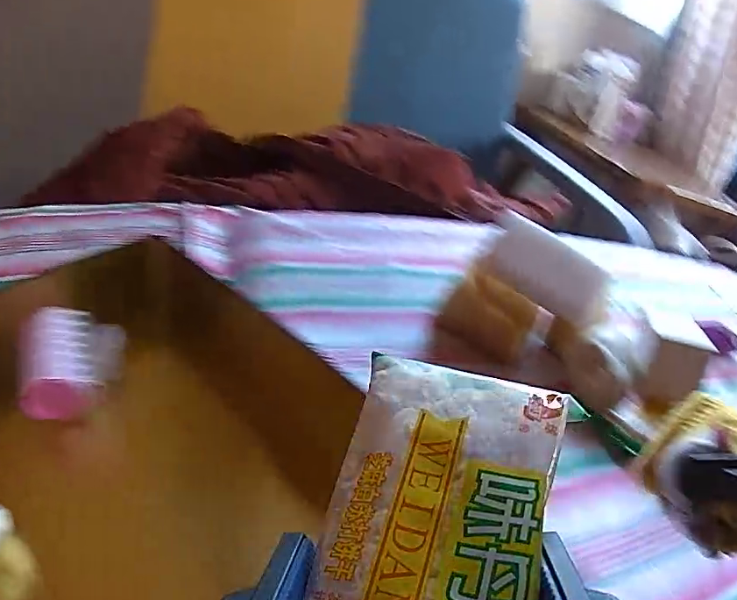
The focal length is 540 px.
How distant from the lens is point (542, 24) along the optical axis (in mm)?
1360

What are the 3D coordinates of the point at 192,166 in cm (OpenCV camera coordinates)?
(-21.9, -17.3, 63.8)

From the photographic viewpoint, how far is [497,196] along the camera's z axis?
0.829 meters

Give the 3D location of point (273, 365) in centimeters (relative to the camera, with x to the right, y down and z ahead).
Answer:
(-5.3, 3.5, 29.7)

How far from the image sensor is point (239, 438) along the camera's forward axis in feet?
0.940

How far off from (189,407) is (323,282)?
0.174 meters

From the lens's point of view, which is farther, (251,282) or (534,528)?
(251,282)

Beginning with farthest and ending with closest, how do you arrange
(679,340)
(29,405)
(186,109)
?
(186,109) > (679,340) > (29,405)

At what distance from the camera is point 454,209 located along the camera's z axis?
28.29 inches

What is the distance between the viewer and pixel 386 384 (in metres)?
0.126

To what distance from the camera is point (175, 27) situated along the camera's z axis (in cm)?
86.1

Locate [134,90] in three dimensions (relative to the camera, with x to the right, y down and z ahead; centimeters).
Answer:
(-43.1, -40.0, 88.1)

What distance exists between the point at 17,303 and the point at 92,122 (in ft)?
2.434

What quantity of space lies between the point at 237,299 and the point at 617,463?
27.1 centimetres

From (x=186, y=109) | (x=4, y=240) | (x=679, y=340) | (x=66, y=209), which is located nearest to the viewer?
(x=679, y=340)

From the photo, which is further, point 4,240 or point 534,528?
point 4,240

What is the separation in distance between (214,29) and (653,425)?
0.943 meters

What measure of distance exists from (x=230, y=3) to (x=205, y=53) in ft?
0.352

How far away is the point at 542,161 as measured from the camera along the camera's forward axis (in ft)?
3.461

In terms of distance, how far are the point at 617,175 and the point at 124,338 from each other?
1073 mm

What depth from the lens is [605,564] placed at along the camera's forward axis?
0.253 m

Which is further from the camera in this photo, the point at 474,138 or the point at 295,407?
the point at 474,138

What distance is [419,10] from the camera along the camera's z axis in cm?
98.9
